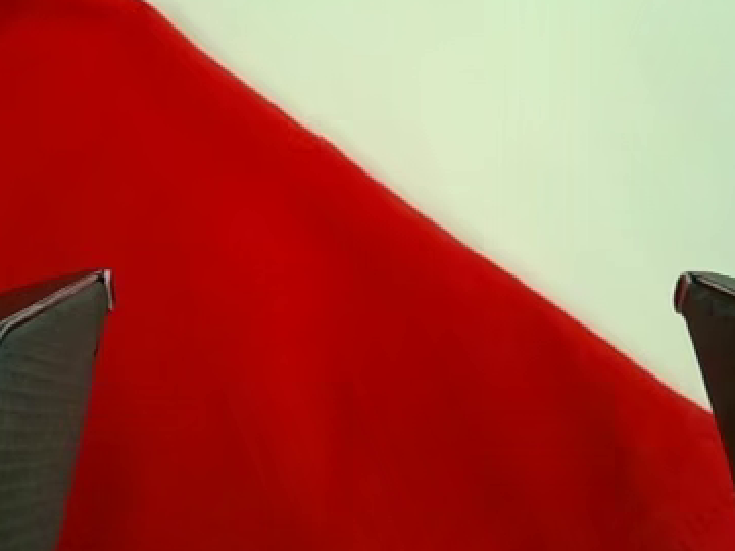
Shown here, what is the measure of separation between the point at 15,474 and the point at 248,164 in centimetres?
9.5

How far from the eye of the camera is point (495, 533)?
126 millimetres

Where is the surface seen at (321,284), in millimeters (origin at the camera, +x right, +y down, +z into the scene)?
(-8, 1, 146)

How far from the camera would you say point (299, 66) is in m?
0.181

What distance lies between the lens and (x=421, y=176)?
16.5 cm

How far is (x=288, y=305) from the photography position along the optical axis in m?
0.142

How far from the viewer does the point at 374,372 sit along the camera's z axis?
0.459ft

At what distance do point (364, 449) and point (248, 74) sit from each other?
0.093 metres

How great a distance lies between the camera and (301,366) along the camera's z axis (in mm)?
136

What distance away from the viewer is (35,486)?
0.258 feet

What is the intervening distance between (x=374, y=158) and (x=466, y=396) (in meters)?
0.057

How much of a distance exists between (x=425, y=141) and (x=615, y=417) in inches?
2.75

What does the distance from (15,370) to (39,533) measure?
1.7cm

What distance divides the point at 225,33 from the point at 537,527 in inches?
5.02

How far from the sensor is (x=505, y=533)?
0.413ft

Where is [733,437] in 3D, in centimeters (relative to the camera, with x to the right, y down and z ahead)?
(4.2, 1.8, 9.3)

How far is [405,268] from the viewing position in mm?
148

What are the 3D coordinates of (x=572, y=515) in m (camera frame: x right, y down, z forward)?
(0.032, 0.037, 0.126)
